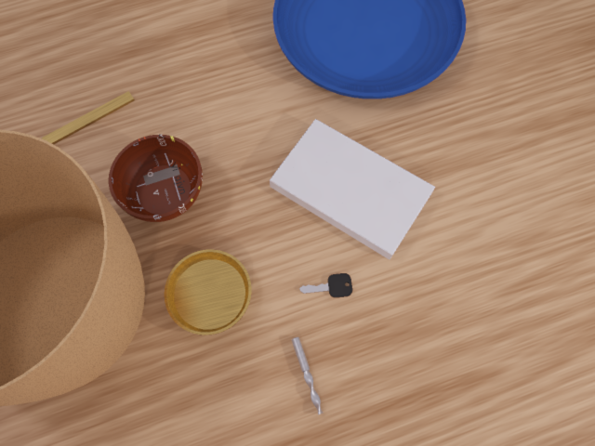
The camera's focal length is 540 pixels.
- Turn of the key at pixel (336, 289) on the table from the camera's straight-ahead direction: 85 deg
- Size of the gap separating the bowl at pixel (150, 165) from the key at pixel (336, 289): 12.3 centimeters
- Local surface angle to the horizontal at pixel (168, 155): 57 deg
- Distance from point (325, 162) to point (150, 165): 16.9 centimeters
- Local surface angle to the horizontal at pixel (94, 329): 89 deg
